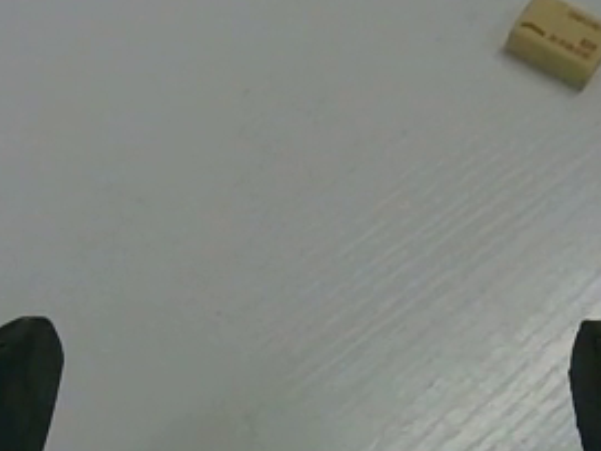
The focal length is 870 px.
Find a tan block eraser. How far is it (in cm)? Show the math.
Pixel: (555, 38)
Opposite edges: (544, 71), (576, 8)
Apparent size = sqrt((576 - 544)^2 + (71 - 8)^2) = 71 px
Physical size: about 2.5 cm
Depth = focal length * physical size / apparent size = 870 * 2.5 / 71 = 30.6 cm
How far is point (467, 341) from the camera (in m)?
0.265
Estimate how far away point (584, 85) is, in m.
0.299
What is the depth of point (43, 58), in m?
0.304
